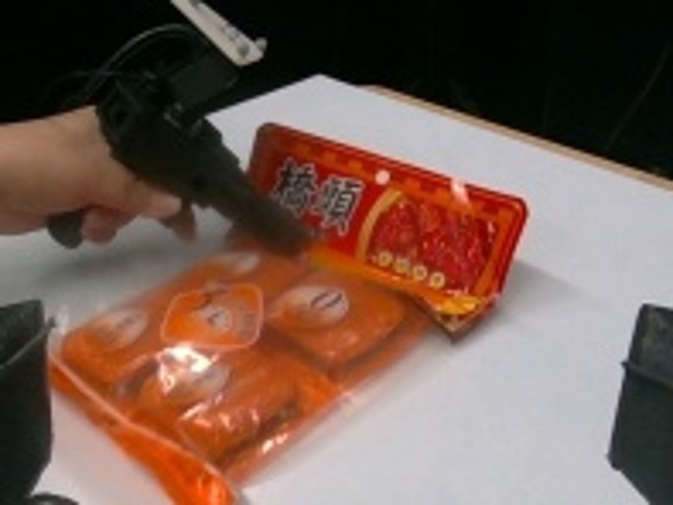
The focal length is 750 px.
<question>Work out how far the orange snack bag seen at (220, 356) is from the camera's viewpoint.</question>
<answer>About 357 millimetres.</answer>
<question>Would you say the spot at pixel (152, 35) sits under 800 millimetres away from the camera?</question>
<answer>Yep.</answer>
<question>Which is more close to camera, the spot at pixel (661, 455) or the spot at pixel (377, 448)?</question>
<answer>That's the spot at pixel (661, 455).</answer>
